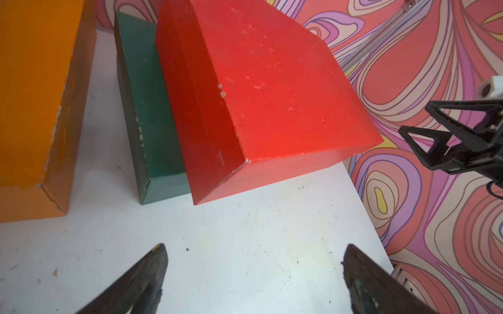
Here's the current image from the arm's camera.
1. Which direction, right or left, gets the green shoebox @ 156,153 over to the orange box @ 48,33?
Left
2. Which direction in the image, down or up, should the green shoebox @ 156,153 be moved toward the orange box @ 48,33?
Up
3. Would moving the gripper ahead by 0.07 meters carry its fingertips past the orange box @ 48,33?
No
